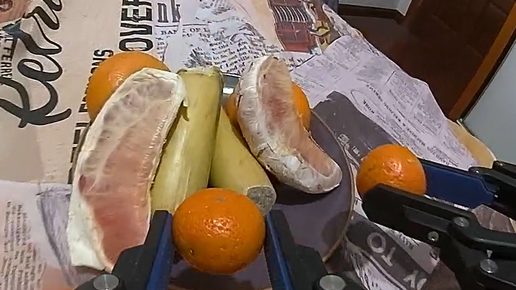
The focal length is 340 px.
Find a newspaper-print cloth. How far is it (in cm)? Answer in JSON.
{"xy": [134, 2], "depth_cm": 42.1}
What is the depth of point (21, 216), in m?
0.177
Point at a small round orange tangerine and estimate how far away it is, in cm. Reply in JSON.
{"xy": [218, 230], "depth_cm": 10.5}
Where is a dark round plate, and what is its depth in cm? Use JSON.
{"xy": [318, 220], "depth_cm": 21.0}
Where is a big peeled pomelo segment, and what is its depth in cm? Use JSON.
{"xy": [119, 154], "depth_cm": 16.9}
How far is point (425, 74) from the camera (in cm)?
174.3
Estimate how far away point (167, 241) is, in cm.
10.2
